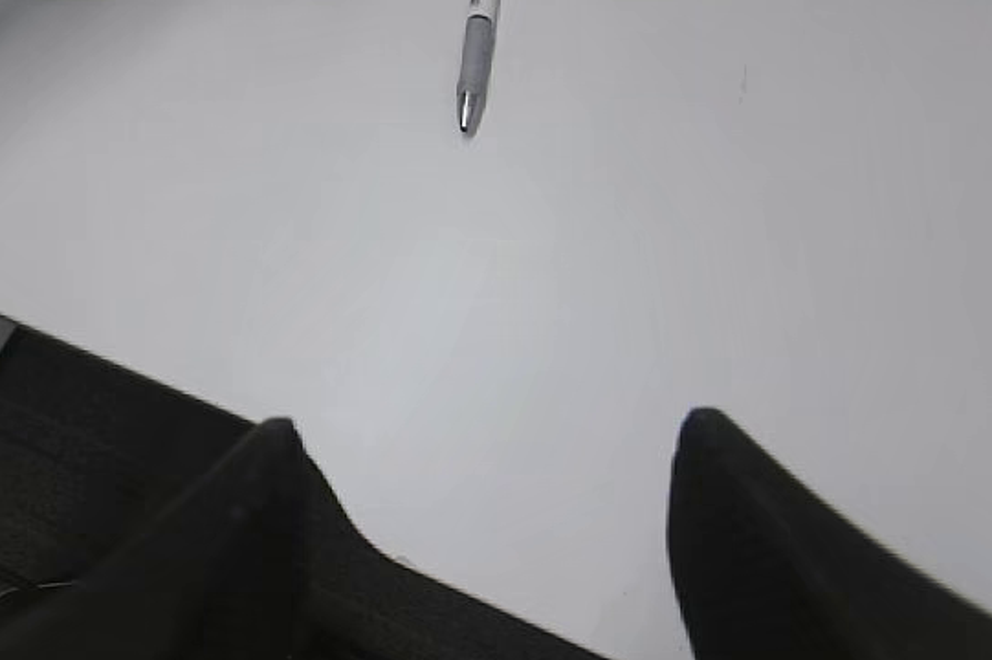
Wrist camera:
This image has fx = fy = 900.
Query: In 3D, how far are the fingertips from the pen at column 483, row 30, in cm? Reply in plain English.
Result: Distance from the claw tips to the pen at column 483, row 30 is estimated at 30.3 cm.
